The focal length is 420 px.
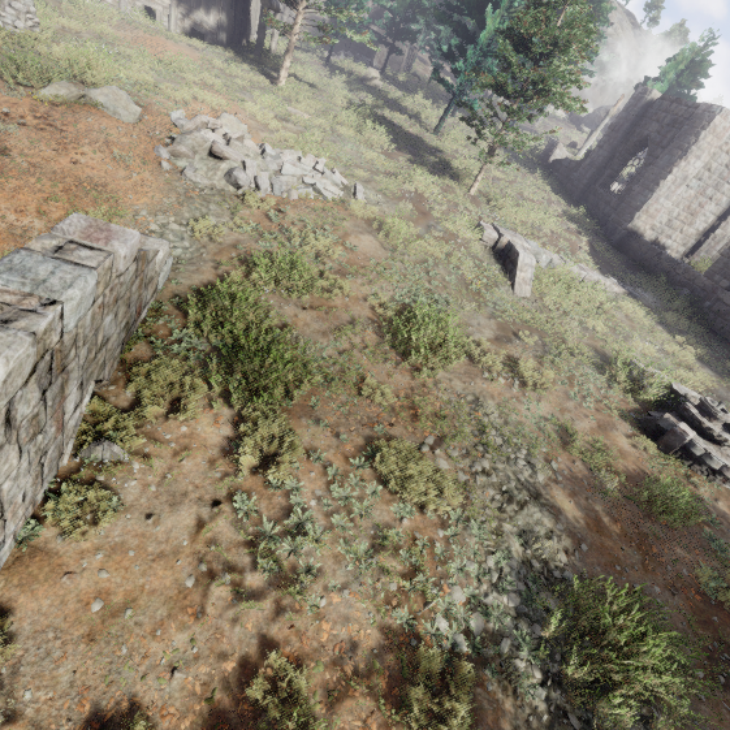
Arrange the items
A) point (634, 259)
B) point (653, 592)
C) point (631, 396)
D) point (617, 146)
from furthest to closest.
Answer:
1. point (617, 146)
2. point (634, 259)
3. point (631, 396)
4. point (653, 592)

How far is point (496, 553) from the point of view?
6.21 meters

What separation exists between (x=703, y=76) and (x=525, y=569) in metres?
41.5

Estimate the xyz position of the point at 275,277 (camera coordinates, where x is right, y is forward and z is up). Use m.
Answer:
(-1.93, 8.96, 1.89)

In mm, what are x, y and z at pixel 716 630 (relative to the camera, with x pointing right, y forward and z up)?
(5302, 6293, -3994)

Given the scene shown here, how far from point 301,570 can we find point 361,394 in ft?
11.0

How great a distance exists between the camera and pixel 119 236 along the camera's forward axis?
512 centimetres

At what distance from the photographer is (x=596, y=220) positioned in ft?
69.2

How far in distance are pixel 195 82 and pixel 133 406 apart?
14.4 meters

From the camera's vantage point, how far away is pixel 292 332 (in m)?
8.34

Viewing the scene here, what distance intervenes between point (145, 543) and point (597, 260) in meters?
20.1

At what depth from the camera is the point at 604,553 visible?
22.6 feet

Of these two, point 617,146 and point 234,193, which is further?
point 617,146

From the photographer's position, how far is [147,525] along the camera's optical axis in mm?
5186

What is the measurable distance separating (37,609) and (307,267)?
23.3 ft

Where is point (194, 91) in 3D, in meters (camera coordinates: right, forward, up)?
(-5.83, 14.11, 9.38)

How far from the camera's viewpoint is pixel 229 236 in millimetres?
9855

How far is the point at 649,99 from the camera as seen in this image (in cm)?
2132

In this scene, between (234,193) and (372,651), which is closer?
(372,651)

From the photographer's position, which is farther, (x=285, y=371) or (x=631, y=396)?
(x=631, y=396)

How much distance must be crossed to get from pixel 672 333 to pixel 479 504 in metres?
12.7

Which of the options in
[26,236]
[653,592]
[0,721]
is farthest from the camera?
[26,236]

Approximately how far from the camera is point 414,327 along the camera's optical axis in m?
9.53
